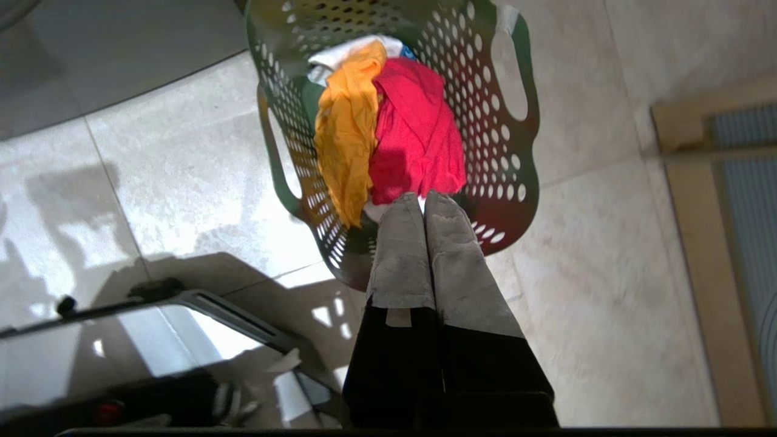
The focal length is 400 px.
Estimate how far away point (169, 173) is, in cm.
71.3
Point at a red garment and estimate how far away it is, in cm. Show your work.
Position in the image: (416, 162)
Endpoints: (375, 132), (454, 123)
Size in the image = √((454 - 375)² + (132 - 123)²) = 80 px
Actual size ≈ 12.6 cm
Depth = focal length × actual size / size in the image = 400 × 12.6 / 80 = 63.0 cm
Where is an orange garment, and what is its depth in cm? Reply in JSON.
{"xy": [346, 119], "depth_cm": 60.4}
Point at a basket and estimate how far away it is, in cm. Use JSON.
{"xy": [446, 29], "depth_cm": 56.3}
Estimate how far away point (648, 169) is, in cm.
82.4
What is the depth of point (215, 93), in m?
0.713
